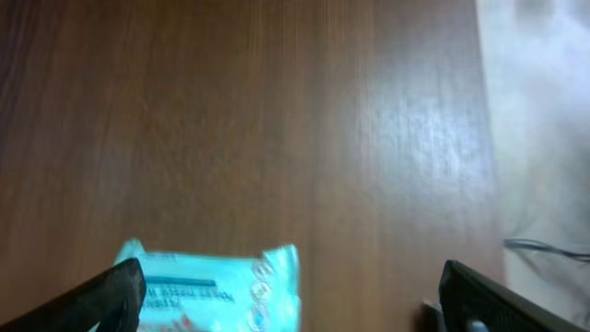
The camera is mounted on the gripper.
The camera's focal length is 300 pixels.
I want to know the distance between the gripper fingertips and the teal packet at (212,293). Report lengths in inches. My estimate: 3.7 inches.
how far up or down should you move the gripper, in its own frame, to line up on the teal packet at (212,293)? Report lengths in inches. Move the gripper 2.6 inches down.
